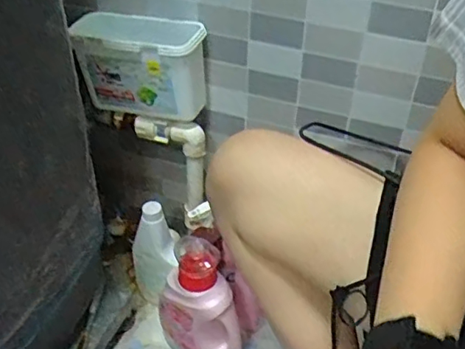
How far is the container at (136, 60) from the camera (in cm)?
74.5
